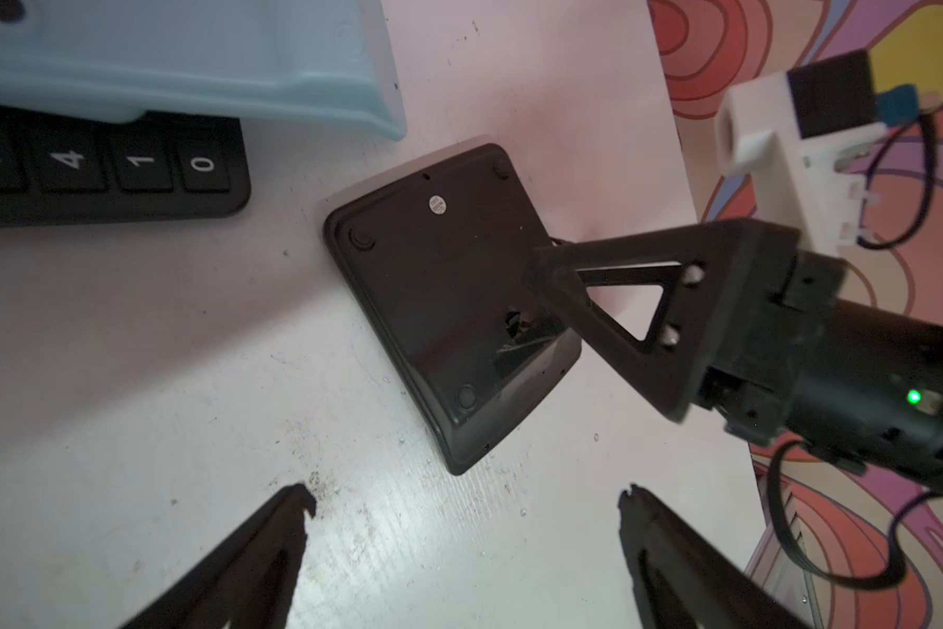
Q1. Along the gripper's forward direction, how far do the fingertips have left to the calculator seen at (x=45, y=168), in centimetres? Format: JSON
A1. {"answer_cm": 4.8}

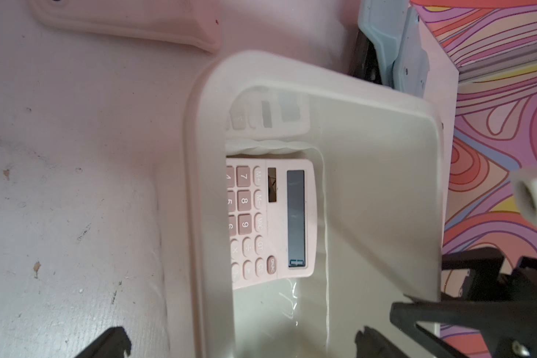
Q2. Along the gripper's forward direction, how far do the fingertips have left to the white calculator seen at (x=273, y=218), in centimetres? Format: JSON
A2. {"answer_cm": 15.0}

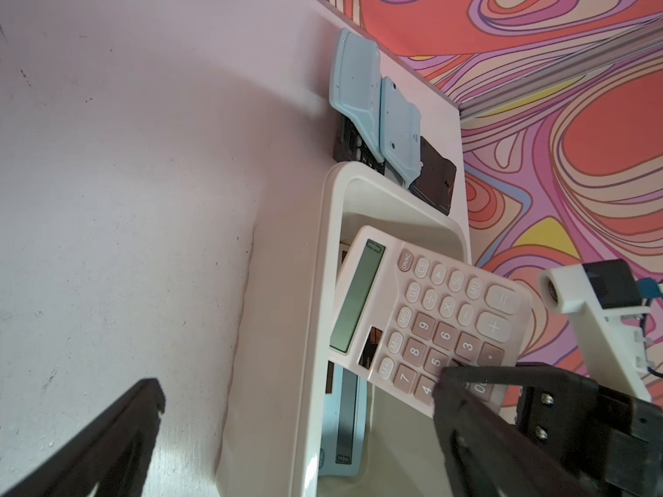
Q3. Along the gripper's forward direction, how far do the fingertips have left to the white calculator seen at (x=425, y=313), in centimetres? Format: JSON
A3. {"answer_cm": 13.2}

